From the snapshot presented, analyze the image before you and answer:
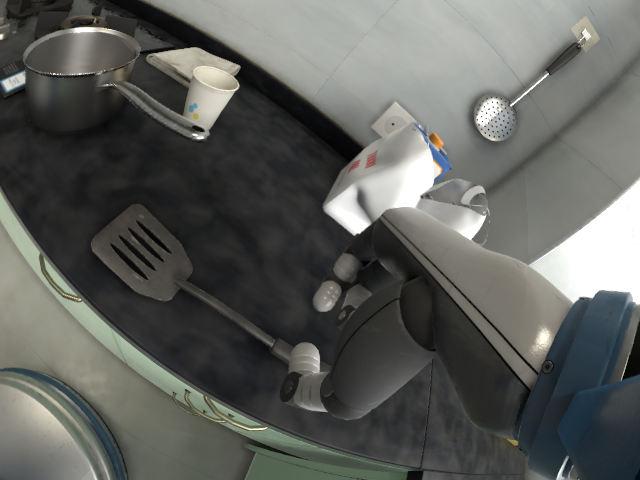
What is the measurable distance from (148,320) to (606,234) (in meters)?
0.645

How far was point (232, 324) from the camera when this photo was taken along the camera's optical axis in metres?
0.248

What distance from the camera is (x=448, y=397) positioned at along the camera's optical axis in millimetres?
376

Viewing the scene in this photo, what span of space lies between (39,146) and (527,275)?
44.6 centimetres

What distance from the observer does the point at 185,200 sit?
289 mm

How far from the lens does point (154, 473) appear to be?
1.735 ft

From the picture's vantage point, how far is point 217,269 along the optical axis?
271mm

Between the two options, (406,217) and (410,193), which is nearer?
(406,217)

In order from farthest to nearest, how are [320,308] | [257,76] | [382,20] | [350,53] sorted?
[257,76] > [350,53] > [382,20] > [320,308]

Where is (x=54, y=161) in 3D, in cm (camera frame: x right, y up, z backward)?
(-31.3, 9.3, -19.0)

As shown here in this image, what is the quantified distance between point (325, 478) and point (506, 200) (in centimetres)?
73.4

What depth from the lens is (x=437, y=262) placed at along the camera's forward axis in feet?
0.320

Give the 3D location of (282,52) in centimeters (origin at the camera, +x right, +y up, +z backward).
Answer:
(-8.6, 42.8, -49.6)

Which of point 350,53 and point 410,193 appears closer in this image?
point 410,193

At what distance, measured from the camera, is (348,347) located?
4.27 inches

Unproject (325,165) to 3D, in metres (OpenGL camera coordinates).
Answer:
(0.011, 0.154, -0.534)

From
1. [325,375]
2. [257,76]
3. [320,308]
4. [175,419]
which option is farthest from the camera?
[175,419]

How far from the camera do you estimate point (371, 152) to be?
1.539ft

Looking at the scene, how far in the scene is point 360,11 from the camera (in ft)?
1.307

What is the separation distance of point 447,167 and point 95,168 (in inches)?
19.53

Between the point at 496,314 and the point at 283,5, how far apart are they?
660 millimetres

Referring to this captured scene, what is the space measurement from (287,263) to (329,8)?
1.725 feet

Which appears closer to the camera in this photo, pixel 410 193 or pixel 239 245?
pixel 239 245
